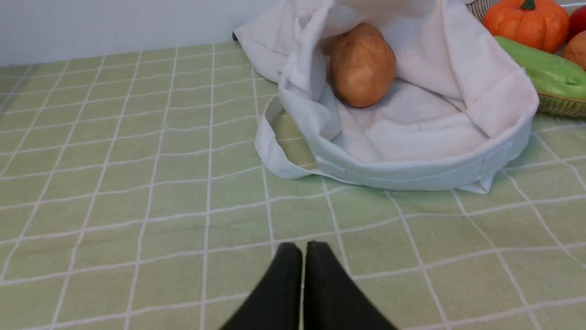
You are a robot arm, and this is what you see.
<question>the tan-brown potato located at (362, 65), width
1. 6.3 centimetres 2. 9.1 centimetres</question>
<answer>1.</answer>
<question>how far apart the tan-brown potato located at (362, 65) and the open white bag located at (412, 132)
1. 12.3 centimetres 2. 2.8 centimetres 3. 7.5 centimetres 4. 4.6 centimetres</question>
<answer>3.</answer>
